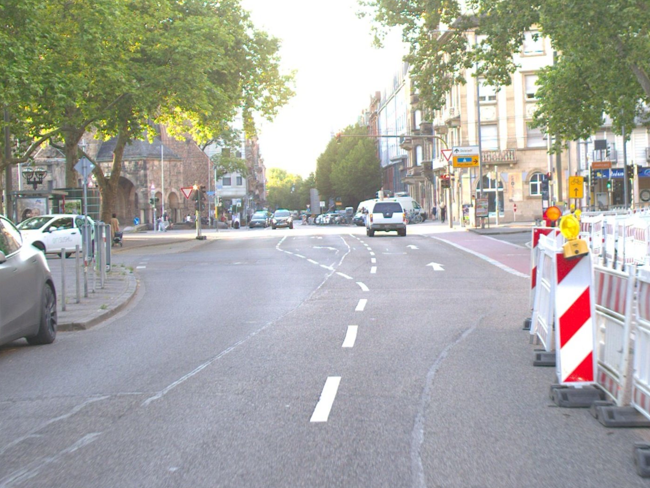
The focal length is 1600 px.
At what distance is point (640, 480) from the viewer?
9.22 meters

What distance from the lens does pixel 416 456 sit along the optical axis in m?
10.1

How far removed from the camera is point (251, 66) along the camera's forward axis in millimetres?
79874

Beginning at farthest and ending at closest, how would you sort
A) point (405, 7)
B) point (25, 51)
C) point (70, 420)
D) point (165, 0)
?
point (165, 0), point (25, 51), point (405, 7), point (70, 420)

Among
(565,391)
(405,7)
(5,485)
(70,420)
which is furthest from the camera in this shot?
(405,7)

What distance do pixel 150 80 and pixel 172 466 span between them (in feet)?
200

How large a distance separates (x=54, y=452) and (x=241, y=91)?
70.2 metres

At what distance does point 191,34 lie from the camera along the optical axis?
68.2 metres

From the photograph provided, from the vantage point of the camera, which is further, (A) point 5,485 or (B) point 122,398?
(B) point 122,398

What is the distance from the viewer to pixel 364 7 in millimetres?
53896

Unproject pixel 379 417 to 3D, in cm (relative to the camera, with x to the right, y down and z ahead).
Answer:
(40, 128, 1190)

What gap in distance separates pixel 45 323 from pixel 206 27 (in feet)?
168

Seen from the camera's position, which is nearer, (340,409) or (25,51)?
(340,409)

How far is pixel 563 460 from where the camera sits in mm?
9962

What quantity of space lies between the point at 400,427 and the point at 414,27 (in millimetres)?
40812

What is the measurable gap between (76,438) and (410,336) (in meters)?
8.53

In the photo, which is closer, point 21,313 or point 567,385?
point 567,385

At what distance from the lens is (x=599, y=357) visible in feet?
40.3

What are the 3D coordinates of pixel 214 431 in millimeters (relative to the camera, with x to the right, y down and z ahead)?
(-777, 1306, 11300)

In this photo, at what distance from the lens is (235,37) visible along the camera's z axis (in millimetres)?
69869

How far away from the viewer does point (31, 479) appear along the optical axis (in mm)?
9326

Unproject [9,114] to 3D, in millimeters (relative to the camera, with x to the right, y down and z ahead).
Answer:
(-13666, -5592, 69786)

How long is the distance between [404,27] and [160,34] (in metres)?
22.0
